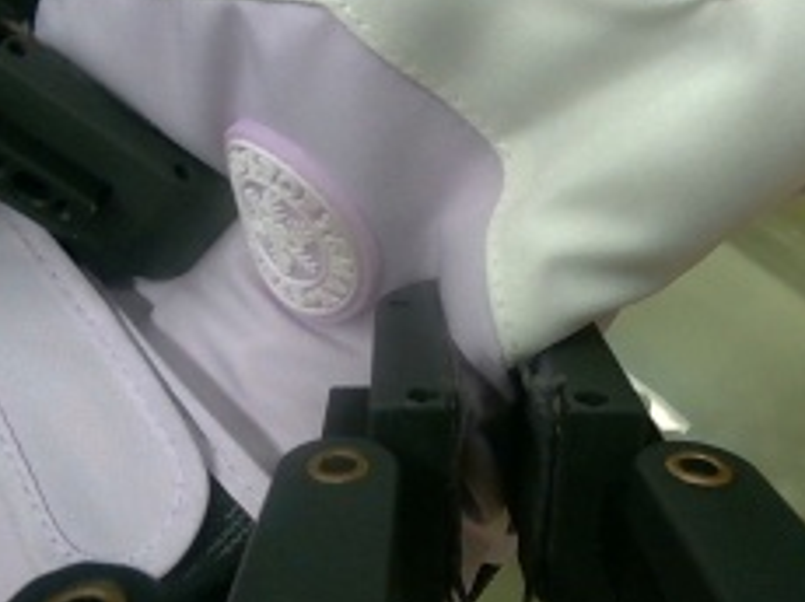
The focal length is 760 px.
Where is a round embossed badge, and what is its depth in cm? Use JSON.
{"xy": [309, 236], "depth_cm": 9.7}
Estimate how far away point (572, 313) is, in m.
0.088
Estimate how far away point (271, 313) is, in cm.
10.8
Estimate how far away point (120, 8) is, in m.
0.092
